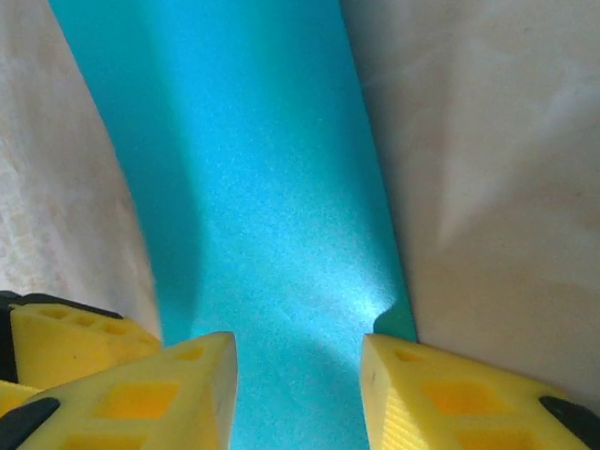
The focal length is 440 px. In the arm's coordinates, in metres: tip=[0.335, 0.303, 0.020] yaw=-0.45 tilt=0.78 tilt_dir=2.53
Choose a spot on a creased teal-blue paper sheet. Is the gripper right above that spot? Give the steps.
Creased teal-blue paper sheet: at (204, 30)
Going straight down, the gripper lands at: (328, 336)
Offset right in the image ≈ -0.037 m
Offset up in the image ≈ 0.067 m
Image right, in the arm's axes = (cos(yaw), sin(yaw)) = (cos(-0.45), sin(-0.45)) = (0.900, -0.435)
Image up, in the arm's axes = (-sin(yaw), cos(yaw)) = (0.435, 0.900)
Move = offset right * image right + offset up * image up = -0.037 * (0.900, -0.435) + 0.067 * (0.435, 0.900) = (-0.004, 0.076) m
Target = tip + move = (0.335, 0.303) + (-0.004, 0.076) = (0.331, 0.379) m
Distance to move = sqrt((-0.004)^2 + 0.076^2) = 0.076 m
Lined up (within 0.02 m)? 0.076 >= 0.02, so no
